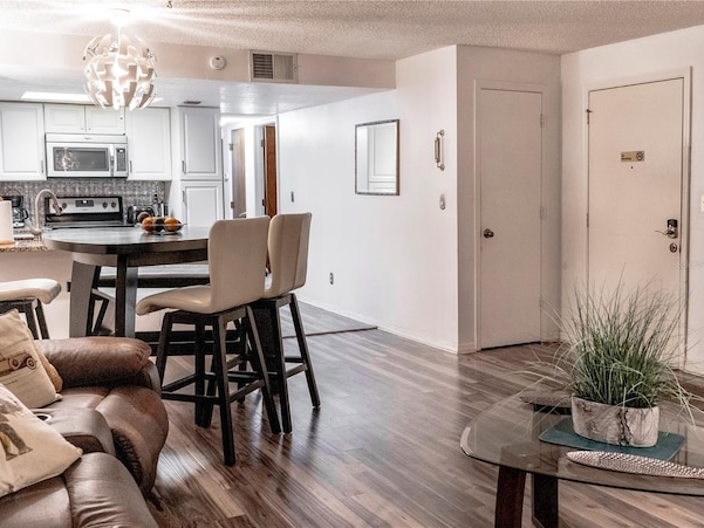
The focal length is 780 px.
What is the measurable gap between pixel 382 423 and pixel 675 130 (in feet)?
9.51

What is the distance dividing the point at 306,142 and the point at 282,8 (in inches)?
144

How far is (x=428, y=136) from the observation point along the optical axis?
612 centimetres

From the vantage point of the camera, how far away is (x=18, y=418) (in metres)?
2.10

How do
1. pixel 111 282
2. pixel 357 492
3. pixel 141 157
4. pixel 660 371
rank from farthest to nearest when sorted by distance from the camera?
1. pixel 141 157
2. pixel 111 282
3. pixel 357 492
4. pixel 660 371

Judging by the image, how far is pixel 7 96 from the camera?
7152 mm

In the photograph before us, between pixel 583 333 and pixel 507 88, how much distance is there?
3.84 meters

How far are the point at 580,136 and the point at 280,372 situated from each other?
129 inches

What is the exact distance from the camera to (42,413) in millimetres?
2510

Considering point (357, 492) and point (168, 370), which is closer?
point (357, 492)

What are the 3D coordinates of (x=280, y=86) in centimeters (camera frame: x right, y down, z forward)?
(-57, -142, 623)

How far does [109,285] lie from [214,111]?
3.48 m

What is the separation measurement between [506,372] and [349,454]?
1.90 m

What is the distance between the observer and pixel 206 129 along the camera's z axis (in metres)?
8.24

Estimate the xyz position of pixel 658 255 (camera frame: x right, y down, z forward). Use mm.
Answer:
(2142, -57, 5493)

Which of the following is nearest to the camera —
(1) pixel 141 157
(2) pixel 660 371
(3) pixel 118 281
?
(2) pixel 660 371

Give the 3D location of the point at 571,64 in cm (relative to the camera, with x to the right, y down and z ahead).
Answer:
(170, -155, 610)

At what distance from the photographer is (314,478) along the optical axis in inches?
135

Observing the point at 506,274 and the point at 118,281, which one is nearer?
the point at 118,281

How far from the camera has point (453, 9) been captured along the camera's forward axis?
4605mm

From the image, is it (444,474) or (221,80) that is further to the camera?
(221,80)

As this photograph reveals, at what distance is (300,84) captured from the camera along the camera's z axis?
618 centimetres

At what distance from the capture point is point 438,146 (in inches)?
234
